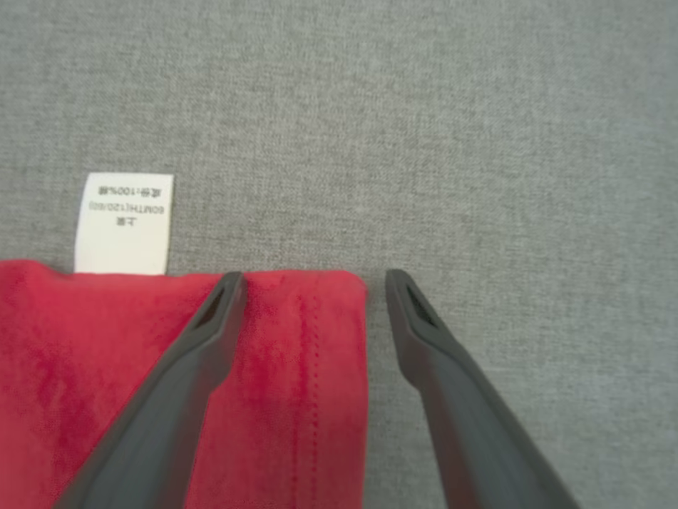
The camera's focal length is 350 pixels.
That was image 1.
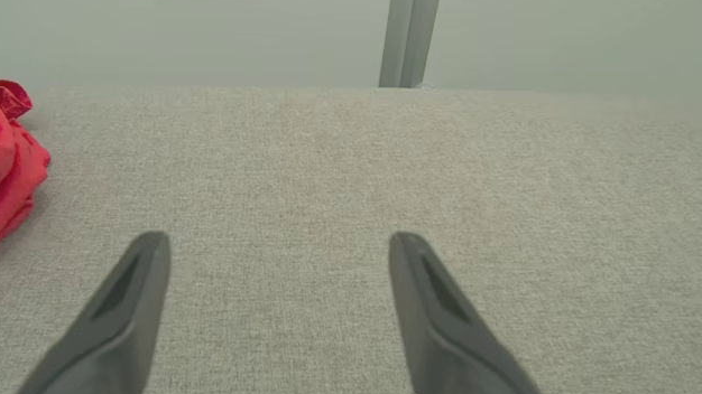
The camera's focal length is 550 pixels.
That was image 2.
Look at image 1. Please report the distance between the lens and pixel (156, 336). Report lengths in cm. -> ~9.2 centimetres
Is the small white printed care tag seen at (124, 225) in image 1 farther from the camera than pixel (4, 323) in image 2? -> no
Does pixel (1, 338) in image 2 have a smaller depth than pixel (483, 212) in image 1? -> no
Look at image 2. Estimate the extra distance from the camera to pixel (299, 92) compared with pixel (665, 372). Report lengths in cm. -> ~21.8 centimetres
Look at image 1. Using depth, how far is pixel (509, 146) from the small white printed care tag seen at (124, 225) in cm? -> ~12.7 centimetres
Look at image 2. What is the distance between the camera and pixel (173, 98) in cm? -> ~42.9 centimetres
